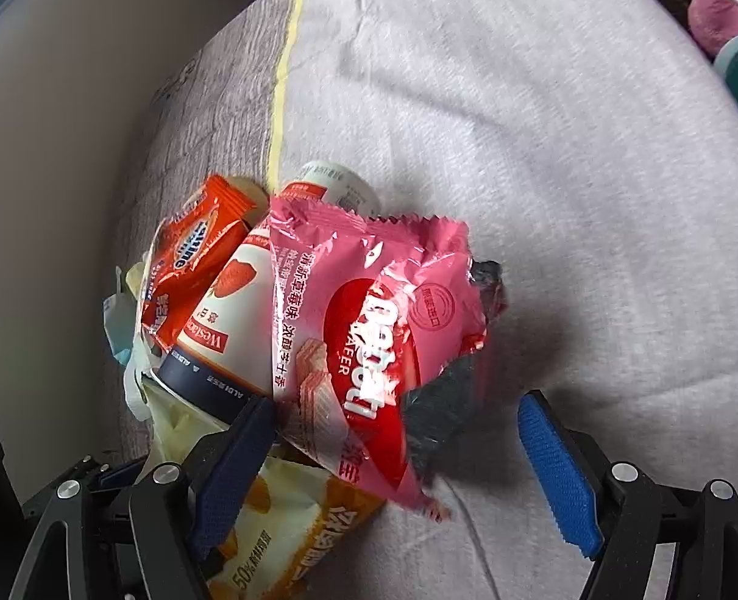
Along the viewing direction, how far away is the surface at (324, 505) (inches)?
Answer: 5.2in from the camera.
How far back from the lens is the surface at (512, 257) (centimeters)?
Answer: 13.8cm.
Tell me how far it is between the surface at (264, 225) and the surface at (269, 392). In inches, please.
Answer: Roughly 2.4in.
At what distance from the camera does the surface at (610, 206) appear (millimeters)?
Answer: Roughly 119mm from the viewpoint.
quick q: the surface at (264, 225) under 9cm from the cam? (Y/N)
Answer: N
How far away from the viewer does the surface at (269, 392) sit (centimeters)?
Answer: Its depth is about 11.9cm.
